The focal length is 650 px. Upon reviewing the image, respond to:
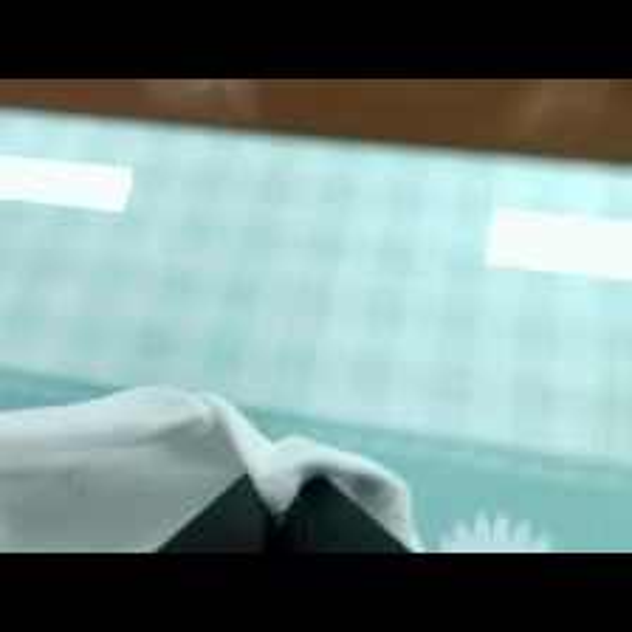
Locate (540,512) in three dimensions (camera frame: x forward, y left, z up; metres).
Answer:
(0.598, -0.245, -0.149)

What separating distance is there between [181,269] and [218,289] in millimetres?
52

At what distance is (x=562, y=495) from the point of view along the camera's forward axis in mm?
603

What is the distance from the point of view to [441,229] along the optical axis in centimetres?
74.1

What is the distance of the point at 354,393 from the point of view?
664 millimetres

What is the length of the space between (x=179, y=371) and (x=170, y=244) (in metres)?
0.165

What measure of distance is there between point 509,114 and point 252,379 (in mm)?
464

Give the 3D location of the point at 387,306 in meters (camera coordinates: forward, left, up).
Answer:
(0.705, -0.124, 0.049)

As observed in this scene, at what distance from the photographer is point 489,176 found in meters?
0.766

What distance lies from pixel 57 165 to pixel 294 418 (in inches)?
17.98

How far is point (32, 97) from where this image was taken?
874 mm

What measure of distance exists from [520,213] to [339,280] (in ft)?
0.734

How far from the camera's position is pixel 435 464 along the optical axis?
0.625m

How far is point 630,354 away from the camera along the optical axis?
65.8 centimetres

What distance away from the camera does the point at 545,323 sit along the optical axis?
0.681 meters

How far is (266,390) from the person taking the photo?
67.4 cm

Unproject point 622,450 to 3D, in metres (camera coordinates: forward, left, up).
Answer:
(0.617, -0.331, -0.094)

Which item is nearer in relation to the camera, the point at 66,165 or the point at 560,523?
the point at 560,523

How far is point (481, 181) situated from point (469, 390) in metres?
0.267
